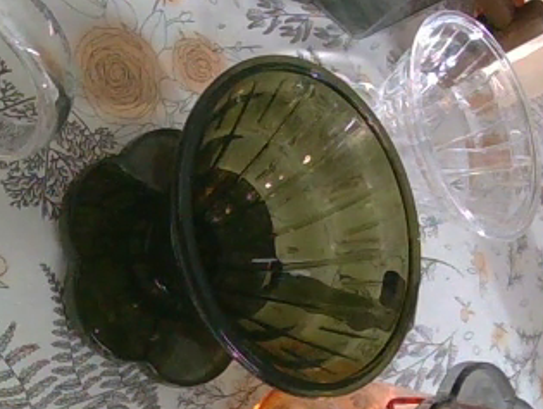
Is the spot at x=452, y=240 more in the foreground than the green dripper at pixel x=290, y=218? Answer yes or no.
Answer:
no
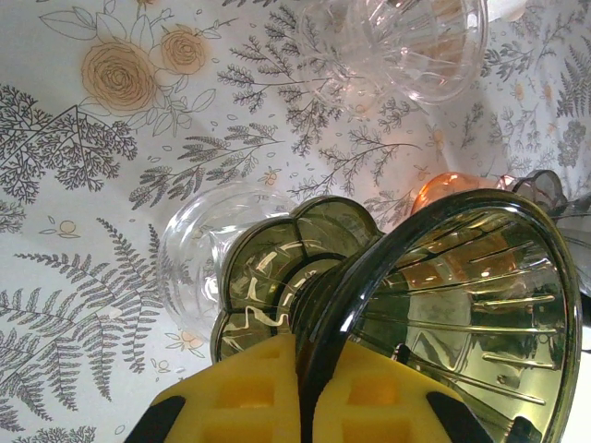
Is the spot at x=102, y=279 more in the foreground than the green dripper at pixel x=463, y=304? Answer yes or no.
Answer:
no
